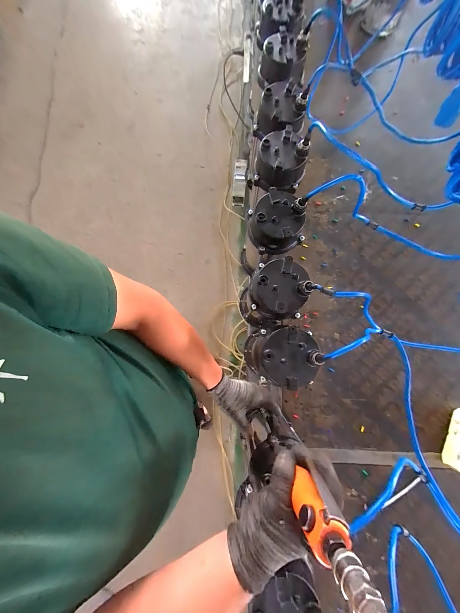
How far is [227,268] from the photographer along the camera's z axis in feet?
4.71

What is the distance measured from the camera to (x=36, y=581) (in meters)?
0.18

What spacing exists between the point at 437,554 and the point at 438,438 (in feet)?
0.88

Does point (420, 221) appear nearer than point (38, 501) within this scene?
No

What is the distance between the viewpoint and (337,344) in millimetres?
627

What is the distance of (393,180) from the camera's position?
0.76 meters

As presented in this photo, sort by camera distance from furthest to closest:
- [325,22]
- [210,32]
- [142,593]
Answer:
[210,32] → [325,22] → [142,593]

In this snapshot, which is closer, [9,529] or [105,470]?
[9,529]

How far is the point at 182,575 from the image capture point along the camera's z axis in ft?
0.85

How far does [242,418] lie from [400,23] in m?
1.57

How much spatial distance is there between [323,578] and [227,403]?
1.750 ft

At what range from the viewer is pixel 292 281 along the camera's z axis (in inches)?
16.60

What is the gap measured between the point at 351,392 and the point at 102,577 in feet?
2.04

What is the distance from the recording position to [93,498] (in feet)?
0.71

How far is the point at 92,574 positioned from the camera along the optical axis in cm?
22.2

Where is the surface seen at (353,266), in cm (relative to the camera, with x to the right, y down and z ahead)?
(39.8, -12.8, 68.2)

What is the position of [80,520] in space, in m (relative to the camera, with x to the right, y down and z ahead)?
(-0.145, 0.207, 0.205)

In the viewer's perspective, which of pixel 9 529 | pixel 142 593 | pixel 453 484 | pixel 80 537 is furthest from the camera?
pixel 453 484

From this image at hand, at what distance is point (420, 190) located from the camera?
725mm

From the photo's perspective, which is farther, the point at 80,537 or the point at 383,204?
the point at 383,204

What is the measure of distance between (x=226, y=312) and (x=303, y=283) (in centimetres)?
104.1

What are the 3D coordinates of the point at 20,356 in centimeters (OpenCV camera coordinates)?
(-17.1, 4.1, 17.3)

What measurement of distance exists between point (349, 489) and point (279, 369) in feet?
1.58
